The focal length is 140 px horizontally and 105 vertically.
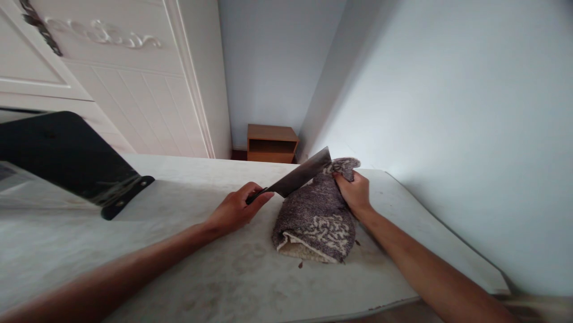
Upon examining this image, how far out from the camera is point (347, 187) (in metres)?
0.30

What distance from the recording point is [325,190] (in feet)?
1.00

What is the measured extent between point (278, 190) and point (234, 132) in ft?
4.90

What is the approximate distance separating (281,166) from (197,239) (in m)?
0.30

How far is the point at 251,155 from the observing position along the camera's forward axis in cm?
139.5

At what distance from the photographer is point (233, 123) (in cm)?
149.4

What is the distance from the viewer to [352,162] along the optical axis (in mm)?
328

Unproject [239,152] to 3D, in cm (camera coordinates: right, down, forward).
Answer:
(-56.6, -15.5, 177.2)

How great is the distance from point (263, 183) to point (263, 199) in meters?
0.12

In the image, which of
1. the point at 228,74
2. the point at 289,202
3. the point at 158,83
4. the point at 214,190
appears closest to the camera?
the point at 289,202

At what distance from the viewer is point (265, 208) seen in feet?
1.02

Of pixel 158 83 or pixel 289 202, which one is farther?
pixel 158 83

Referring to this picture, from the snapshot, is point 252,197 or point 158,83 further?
point 158,83

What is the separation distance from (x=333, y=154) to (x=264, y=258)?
0.81 metres

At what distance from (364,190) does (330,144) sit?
69.5 centimetres

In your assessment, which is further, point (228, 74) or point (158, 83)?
point (228, 74)

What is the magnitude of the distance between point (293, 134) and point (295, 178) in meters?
1.21

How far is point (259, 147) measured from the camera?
1346 millimetres

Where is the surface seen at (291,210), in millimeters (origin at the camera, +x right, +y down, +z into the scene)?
(15, 130, 279)

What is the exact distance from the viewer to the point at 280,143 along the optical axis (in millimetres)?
1335

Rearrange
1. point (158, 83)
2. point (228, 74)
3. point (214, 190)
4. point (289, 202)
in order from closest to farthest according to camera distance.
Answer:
point (289, 202)
point (214, 190)
point (158, 83)
point (228, 74)

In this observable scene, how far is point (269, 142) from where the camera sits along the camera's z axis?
4.306 feet

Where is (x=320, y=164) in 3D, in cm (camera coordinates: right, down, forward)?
(9.1, 0.8, 34.5)
